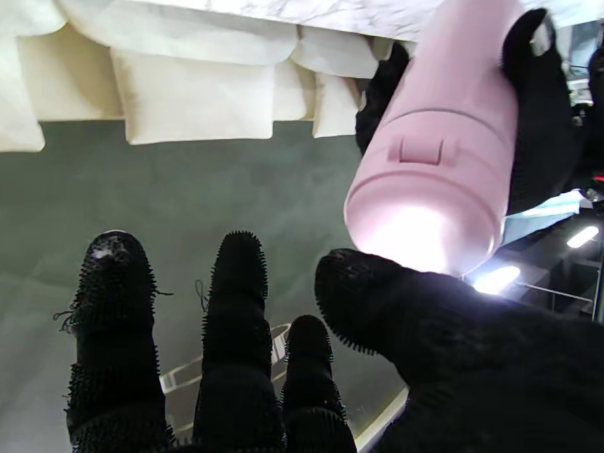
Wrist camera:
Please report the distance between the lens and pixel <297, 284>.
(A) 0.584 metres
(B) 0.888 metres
(B) 0.888 metres
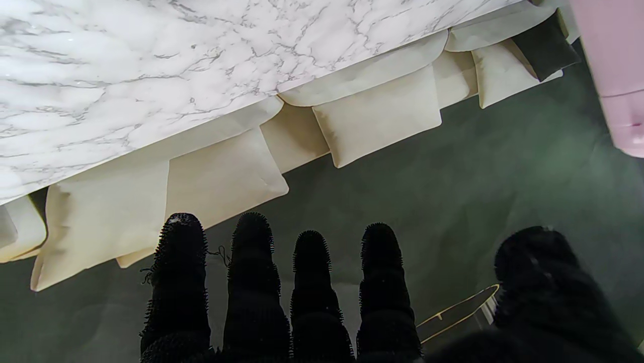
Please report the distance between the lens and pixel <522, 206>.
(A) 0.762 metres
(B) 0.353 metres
(A) 0.762 metres
